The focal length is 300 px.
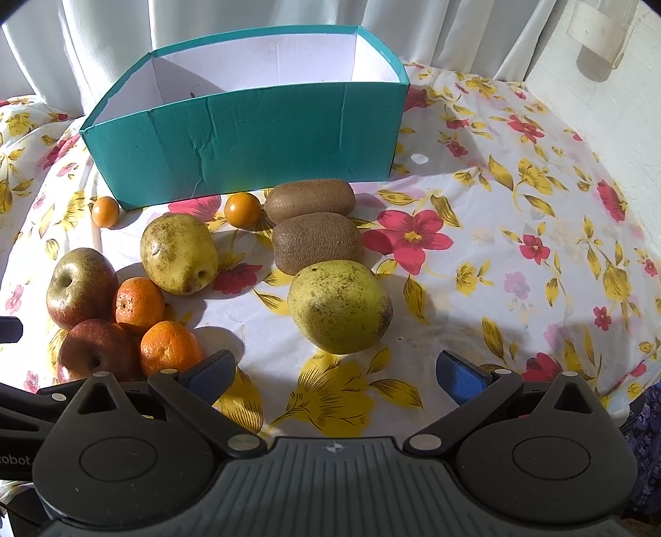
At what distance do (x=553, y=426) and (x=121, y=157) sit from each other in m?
0.307

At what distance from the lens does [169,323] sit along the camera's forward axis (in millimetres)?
179

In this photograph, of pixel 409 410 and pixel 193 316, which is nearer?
pixel 409 410

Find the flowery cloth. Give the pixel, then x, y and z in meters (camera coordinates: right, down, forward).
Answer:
(516,231), at (0.185, -0.048, 0.275)

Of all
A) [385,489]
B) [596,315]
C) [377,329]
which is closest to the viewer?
[385,489]

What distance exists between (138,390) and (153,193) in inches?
9.24

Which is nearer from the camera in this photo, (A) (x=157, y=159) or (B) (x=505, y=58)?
(A) (x=157, y=159)

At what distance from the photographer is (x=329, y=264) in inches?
7.28

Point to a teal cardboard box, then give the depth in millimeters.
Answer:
[247,135], 217 millimeters

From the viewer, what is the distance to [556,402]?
61mm

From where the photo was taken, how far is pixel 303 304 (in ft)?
0.576

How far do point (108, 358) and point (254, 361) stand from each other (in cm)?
10.0

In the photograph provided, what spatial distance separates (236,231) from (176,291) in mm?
80

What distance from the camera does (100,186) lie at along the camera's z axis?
0.277 m

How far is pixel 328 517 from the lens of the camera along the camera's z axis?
3.7cm

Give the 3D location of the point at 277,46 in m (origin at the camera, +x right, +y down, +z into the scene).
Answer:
(-0.074, -0.295, 0.306)

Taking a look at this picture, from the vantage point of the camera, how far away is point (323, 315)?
0.169m

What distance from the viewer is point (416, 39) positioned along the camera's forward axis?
413mm

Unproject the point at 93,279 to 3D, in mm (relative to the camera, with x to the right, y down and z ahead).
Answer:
(-171, 1, 169)
